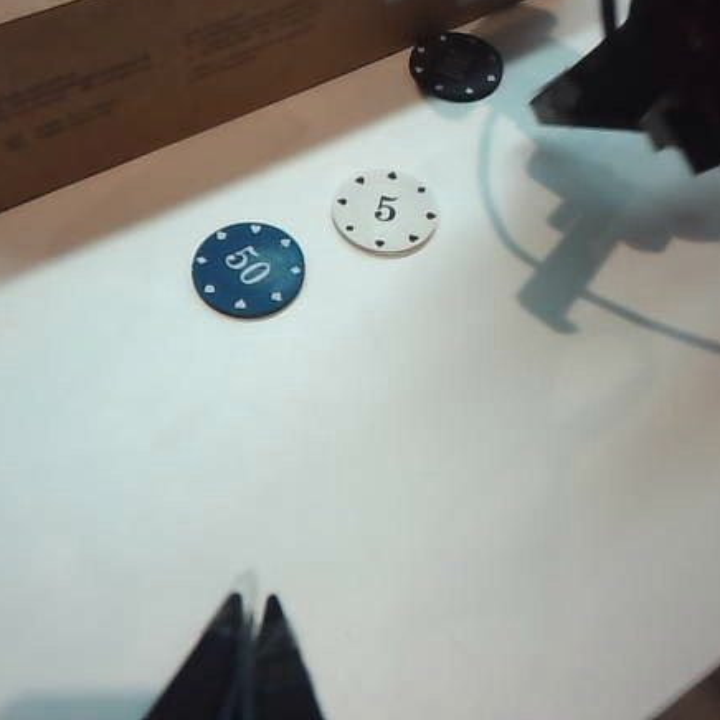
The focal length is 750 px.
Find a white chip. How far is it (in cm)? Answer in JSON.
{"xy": [383, 208], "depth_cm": 26.9}
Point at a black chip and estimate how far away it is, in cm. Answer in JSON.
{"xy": [453, 66], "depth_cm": 30.9}
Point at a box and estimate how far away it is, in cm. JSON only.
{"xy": [23, 60], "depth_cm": 22.7}
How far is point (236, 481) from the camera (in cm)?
21.7
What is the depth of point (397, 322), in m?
0.246
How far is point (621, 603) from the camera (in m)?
0.203
